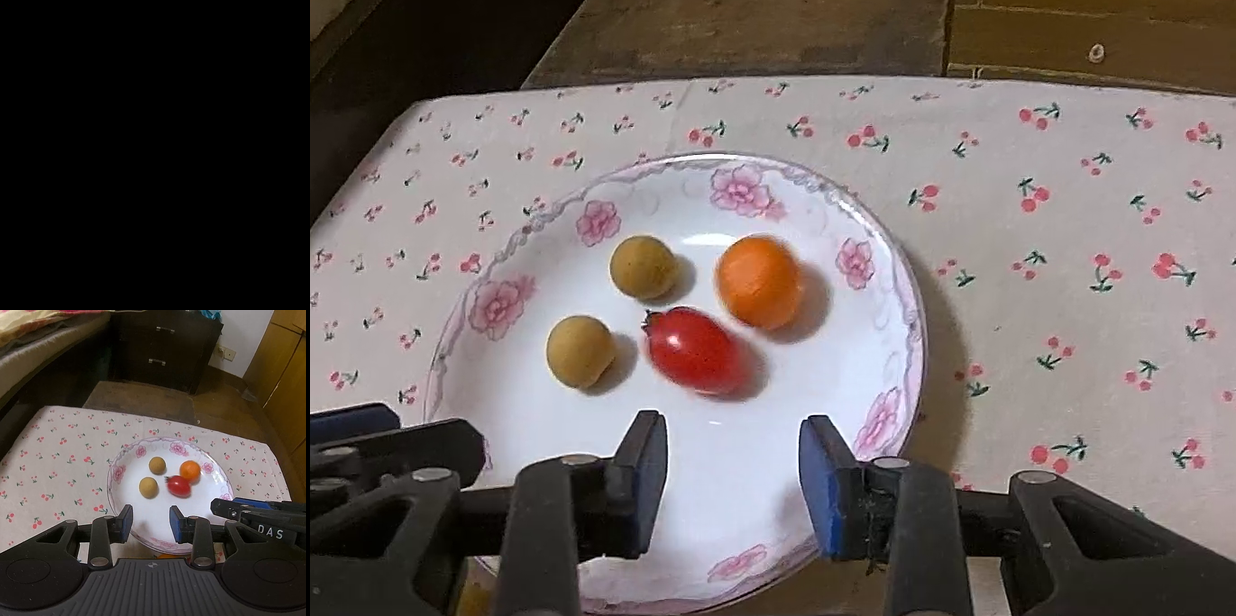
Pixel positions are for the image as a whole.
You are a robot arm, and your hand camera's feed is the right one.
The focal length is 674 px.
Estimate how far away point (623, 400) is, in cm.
25.7
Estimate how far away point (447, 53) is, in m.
0.515
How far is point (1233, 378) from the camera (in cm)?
19.5
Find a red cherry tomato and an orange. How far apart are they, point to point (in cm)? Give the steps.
Red cherry tomato: pixel (695, 352), depth ≈ 23.7 cm
Orange: pixel (760, 280), depth ≈ 24.4 cm
Difference across the image ≈ 3.4 cm
Depth difference = 24.4 - 23.7 = 0.7 cm
Straight-line distance = √(difference across the image² + depth difference²) = √(3.4² + 0.7²) = 3.5 cm
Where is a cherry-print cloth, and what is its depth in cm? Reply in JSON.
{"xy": [1130, 279], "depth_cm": 23.1}
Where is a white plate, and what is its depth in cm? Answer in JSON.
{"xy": [892, 297], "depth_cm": 22.7}
